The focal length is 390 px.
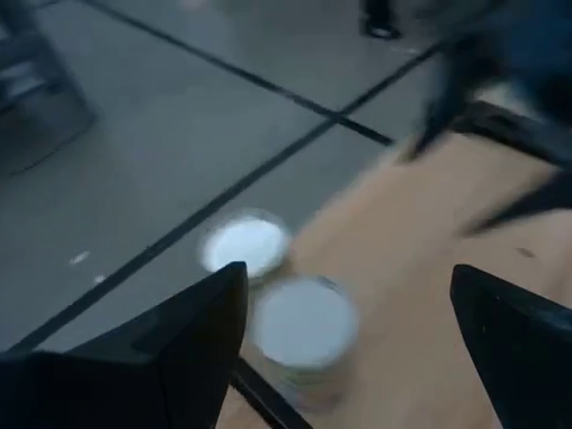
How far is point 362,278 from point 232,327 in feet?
0.98

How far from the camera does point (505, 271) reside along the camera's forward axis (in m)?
0.52

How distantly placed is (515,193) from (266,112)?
211.8cm

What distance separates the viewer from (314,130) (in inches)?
87.51

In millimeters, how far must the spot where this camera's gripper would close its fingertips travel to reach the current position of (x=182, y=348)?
56

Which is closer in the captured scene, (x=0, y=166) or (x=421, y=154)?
(x=421, y=154)

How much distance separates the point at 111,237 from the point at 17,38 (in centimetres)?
110.5

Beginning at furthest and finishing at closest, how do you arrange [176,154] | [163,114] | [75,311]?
[163,114] → [176,154] → [75,311]

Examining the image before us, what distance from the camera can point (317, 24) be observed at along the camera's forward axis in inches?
126.77

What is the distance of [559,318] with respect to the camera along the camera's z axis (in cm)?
6.8

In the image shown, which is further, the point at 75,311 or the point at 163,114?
the point at 163,114

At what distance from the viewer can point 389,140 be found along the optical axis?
2.08 meters

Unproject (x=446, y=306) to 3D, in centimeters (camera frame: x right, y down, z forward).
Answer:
(14.7, 8.5, 34.1)

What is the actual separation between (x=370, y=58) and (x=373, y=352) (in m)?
2.77

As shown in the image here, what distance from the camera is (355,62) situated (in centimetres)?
272.9

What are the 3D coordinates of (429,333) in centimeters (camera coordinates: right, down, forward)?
(12.7, 10.5, 32.8)

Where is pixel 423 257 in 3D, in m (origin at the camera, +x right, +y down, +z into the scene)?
(0.140, 0.044, 0.379)

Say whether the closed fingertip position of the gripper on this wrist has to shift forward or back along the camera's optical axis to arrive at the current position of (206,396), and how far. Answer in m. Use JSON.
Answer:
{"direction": "back", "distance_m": 0.029}

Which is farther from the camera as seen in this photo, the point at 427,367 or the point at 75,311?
the point at 75,311

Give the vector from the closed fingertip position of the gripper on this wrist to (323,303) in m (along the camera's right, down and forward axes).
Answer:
(0.005, 0.039, 0.149)

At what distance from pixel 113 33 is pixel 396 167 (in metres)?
3.72

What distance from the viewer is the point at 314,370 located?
0.781 feet

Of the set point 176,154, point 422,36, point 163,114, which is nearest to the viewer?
point 176,154

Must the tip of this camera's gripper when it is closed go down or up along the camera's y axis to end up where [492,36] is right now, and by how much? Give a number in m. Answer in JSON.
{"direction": "up", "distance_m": 0.127}

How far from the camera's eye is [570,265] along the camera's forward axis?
505 mm

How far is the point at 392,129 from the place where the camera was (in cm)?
216.9

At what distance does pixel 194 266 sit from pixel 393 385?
4.711 ft
